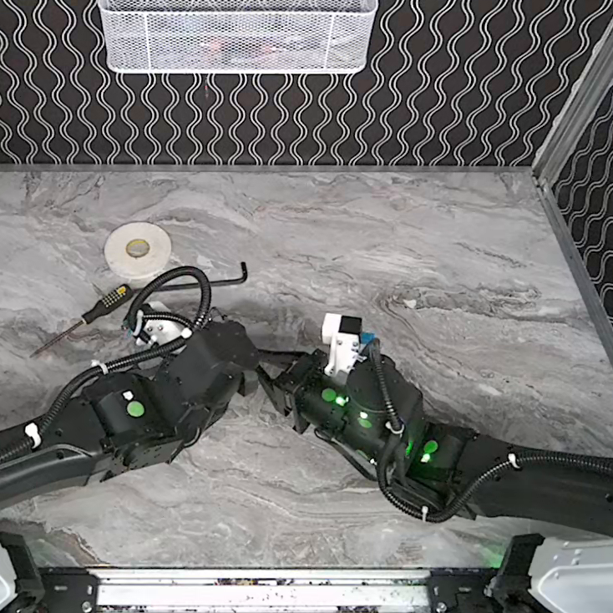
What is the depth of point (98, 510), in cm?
83.6
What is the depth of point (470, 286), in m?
1.056
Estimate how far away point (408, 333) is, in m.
1.003
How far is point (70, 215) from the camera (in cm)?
115.1
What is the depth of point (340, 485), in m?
0.852
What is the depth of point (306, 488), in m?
0.850
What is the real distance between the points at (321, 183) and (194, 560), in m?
0.697
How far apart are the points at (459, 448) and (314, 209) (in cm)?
61.6
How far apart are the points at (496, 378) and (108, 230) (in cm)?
68.4
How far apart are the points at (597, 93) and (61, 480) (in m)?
1.076
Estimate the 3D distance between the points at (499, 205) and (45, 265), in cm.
84.3
